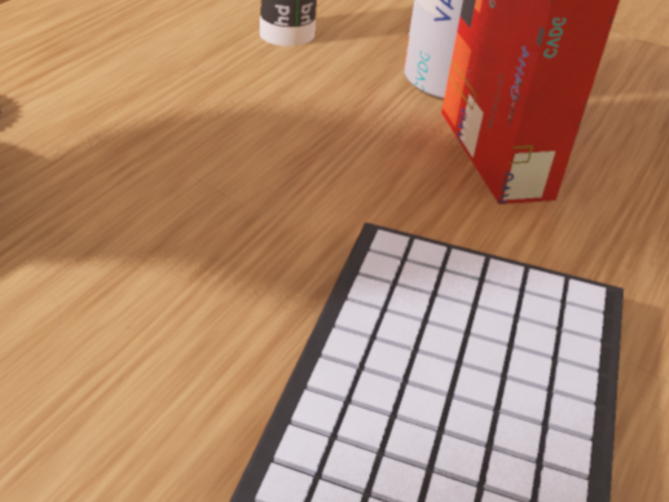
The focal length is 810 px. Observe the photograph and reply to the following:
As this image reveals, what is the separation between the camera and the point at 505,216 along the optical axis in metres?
0.463

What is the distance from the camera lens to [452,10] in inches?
20.31

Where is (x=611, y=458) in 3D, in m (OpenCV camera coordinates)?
(0.106, 0.080, 0.325)

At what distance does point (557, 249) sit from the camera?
44.4 centimetres

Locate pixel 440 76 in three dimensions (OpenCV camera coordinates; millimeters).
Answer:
(70, -116, 545)

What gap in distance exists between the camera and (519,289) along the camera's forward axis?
0.395m

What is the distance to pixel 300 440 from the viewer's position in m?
0.312

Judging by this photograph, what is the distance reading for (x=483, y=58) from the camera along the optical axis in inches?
18.63

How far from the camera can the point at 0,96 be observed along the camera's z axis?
0.521 m

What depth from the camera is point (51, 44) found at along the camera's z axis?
582 millimetres

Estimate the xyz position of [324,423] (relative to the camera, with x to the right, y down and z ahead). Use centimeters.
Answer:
(-0.4, 6.8, 31.9)

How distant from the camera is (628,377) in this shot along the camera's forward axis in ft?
1.236
